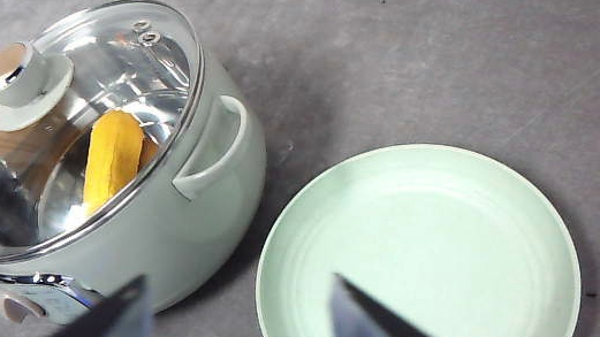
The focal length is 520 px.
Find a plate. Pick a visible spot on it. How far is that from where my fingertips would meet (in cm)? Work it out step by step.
Where the fingertips would meet: at (240, 287), depth ≈ 13.4 cm
Plate: at (437, 229), depth ≈ 36.4 cm
Ahead = object depth - fingertip depth = 36.4 - 13.4 = 23.0 cm
Right of the fingertips ≈ 13.7 cm
Down from the fingertips ≈ 0.4 cm
Total distance = √(ahead² + right² + down²) = √(23.0² + 13.7² + 0.4²) = 26.8 cm
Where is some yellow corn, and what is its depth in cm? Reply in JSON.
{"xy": [114, 148], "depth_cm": 43.2}
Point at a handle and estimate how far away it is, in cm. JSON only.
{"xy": [189, 183], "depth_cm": 32.6}
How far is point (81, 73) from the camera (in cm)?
45.9
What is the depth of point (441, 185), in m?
0.38
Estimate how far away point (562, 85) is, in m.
0.39
